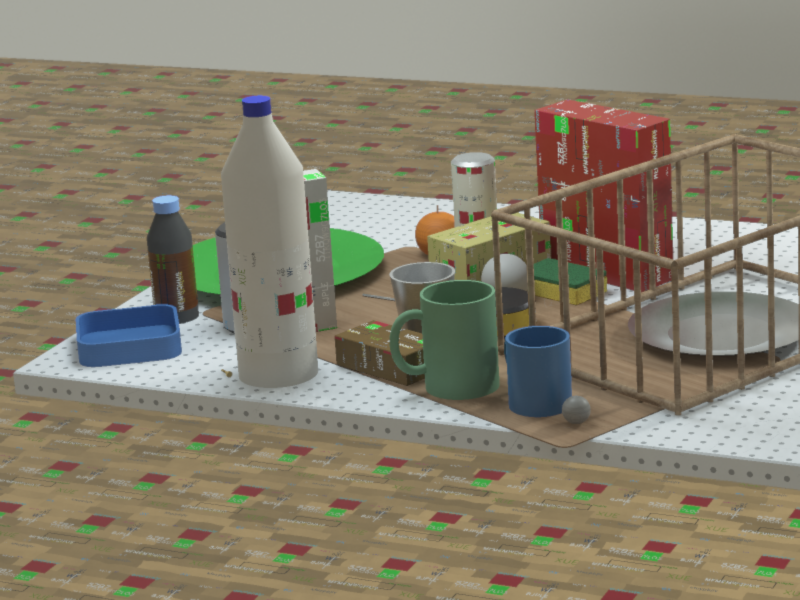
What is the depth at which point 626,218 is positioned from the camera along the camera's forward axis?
285.7 centimetres

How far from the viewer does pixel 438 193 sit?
6.549 m

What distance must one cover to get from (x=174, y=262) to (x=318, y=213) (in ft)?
0.639

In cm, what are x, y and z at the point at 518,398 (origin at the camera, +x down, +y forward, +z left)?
(10.2, 252.7, -12.2)

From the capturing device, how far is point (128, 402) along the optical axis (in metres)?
2.695

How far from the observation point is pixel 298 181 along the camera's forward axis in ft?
8.535

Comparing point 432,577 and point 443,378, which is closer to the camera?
point 443,378

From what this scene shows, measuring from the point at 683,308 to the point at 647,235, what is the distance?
121 mm

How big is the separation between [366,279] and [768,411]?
2.116 feet

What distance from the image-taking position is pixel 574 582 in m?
4.276

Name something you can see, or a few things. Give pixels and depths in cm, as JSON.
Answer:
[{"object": "ball", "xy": [576, 409], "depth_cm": 248.3}, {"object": "bottle", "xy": [172, 260], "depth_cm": 284.3}]

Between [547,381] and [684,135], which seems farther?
[684,135]

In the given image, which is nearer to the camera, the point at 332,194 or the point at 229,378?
the point at 229,378

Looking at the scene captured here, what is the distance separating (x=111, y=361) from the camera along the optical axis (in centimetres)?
274.7

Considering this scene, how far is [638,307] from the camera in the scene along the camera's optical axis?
2.509 m

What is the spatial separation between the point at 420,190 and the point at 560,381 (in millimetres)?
4086

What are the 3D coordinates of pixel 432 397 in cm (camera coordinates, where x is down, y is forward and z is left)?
(10.3, 259.4, -3.4)

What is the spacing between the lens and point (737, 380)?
2.555 meters
